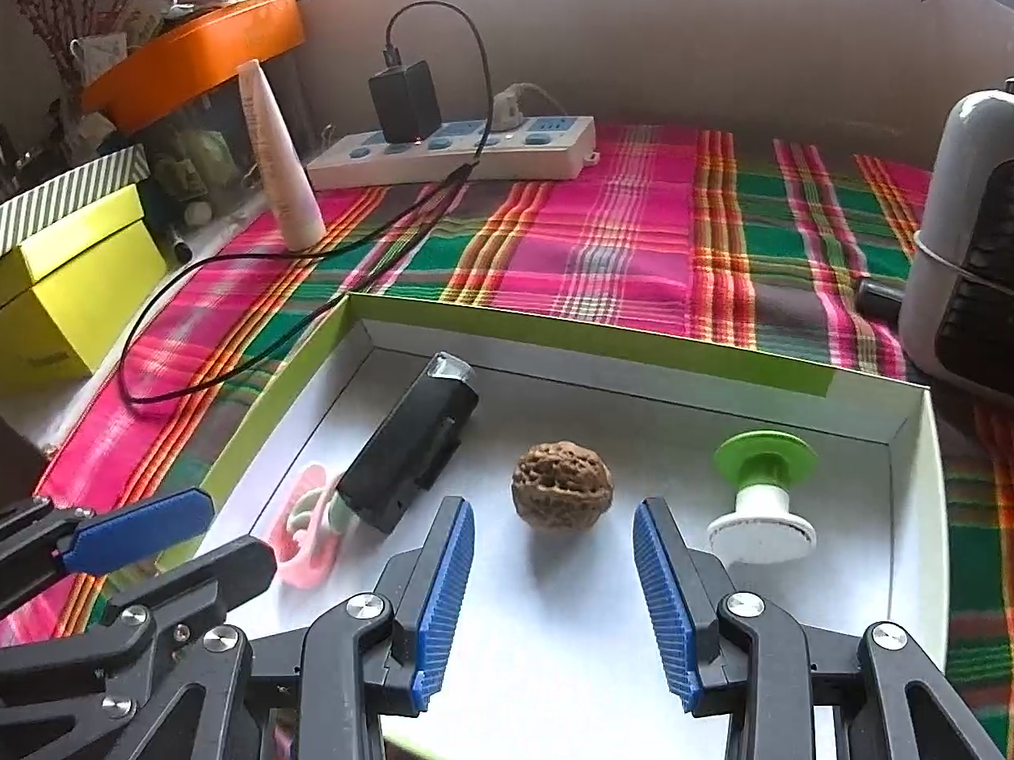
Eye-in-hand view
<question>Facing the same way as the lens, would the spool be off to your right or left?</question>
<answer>right</answer>
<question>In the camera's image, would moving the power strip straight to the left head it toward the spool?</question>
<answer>no</answer>
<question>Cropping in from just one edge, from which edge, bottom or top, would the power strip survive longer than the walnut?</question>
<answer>bottom</answer>
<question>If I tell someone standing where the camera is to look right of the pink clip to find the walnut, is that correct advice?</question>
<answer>yes</answer>
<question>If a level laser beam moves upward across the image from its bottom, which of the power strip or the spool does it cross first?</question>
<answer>the spool</answer>
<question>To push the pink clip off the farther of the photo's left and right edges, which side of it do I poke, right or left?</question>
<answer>left</answer>
